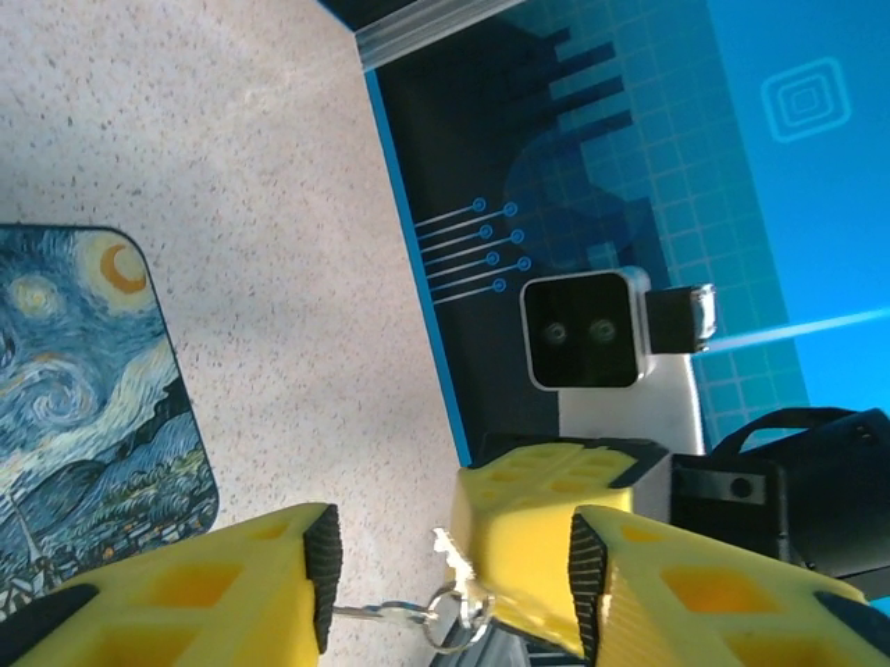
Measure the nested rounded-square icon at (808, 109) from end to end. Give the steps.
Physical size ≈ 7.7 cm
Opposite edges: (795, 68), (816, 133)
Size in the image = √((816 - 795)² + (133 - 68)²) = 68 px
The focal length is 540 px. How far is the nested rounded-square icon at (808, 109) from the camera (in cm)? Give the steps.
Depth = focal length × physical size / size in the image = 540 × 7.7 / 68 = 61.1 cm
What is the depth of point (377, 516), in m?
0.484
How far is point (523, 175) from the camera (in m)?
0.721
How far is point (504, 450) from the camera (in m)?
0.172
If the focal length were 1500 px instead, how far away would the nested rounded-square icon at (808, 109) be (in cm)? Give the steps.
Depth = focal length × physical size / size in the image = 1500 × 7.7 / 68 = 169.9 cm
